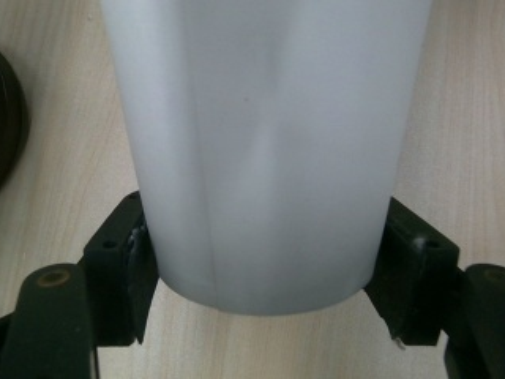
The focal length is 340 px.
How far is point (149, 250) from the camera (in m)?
0.083
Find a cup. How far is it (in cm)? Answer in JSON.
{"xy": [259, 158], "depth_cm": 5.5}
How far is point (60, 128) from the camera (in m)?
0.161
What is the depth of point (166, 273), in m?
0.075
